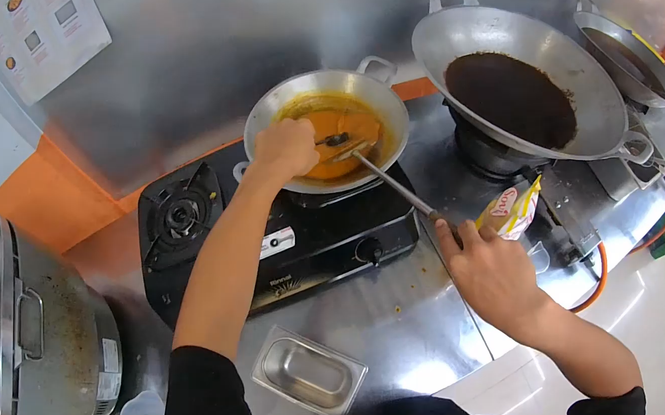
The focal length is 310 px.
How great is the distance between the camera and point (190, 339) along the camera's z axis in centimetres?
26.4

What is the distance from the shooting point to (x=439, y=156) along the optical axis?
0.864 m

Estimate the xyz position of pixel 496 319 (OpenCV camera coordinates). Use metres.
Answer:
(0.154, 0.106, 0.250)

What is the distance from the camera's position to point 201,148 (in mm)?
797

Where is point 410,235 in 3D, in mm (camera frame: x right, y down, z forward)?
(148, 52, 574)

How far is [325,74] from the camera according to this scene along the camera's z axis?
62.0 cm

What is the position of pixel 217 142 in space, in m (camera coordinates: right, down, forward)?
(-0.325, -0.185, 0.817)

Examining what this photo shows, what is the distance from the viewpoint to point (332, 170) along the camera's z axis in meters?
0.559

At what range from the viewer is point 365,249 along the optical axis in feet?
1.857

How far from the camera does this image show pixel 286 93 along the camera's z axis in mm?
600

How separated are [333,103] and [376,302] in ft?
1.360

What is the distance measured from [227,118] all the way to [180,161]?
0.178 meters

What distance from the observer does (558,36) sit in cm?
54.6

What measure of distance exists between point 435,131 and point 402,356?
633mm

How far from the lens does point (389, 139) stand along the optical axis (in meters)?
0.549
